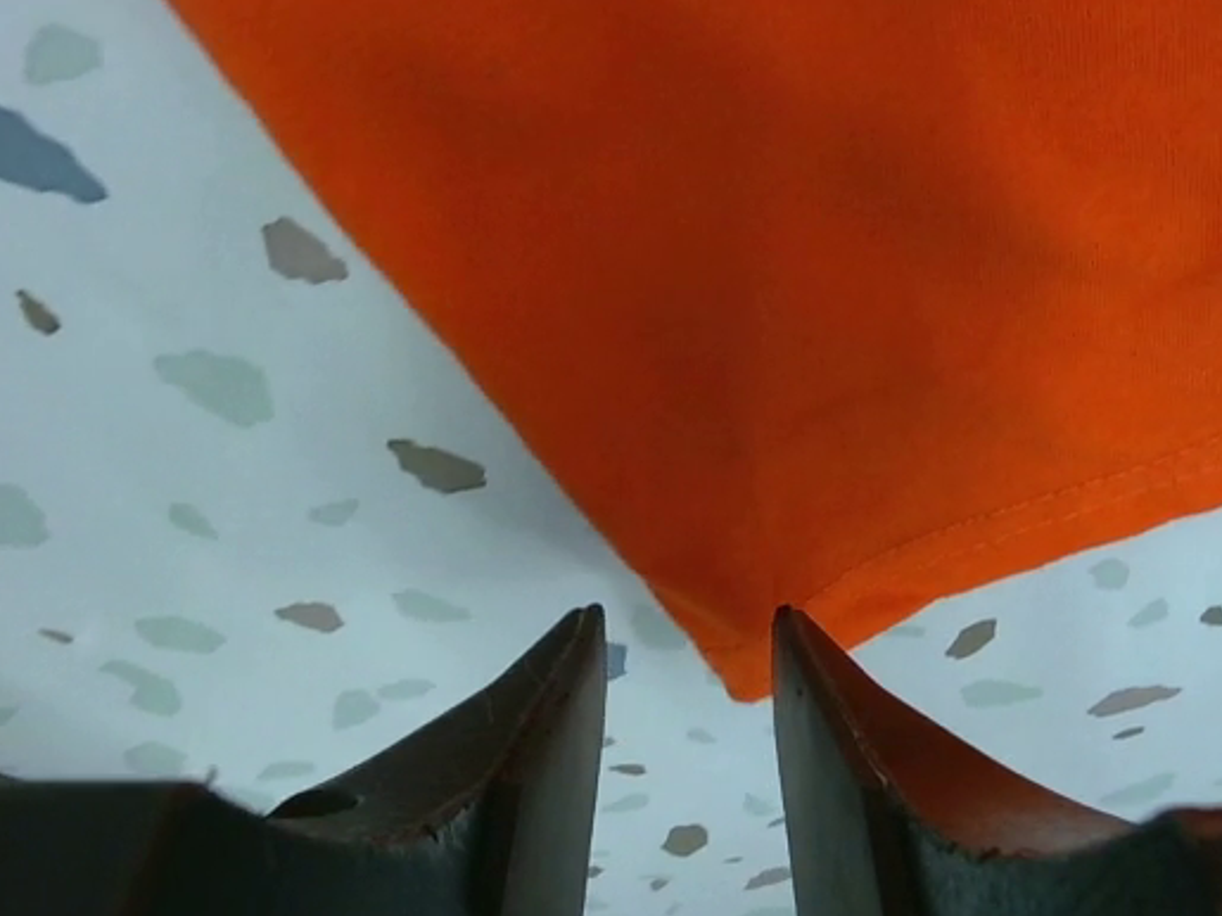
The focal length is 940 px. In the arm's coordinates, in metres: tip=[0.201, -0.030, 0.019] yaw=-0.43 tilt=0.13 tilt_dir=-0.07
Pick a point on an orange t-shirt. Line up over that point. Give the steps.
Orange t-shirt: pixel (893, 266)
Spot straight below the gripper: (677, 580)
Error right in the image ~ 0.029 m
Error up in the image ~ 0.056 m
Image right, in the arm's axes = (cos(yaw), sin(yaw)) = (cos(-0.43), sin(-0.43)) = (0.909, -0.417)
Image up, in the arm's axes = (-sin(yaw), cos(yaw)) = (0.417, 0.909)
Move = error right * image right + error up * image up = 0.029 * (0.909, -0.417) + 0.056 * (0.417, 0.909) = (0.050, 0.039) m
Target = tip + move = (0.201, -0.030) + (0.050, 0.039) = (0.251, 0.009) m
Length of the move = sqrt(0.050**2 + 0.039**2) = 0.063 m
Lined up to begin with (within 0.02 m)? 0.063 >= 0.02, so no
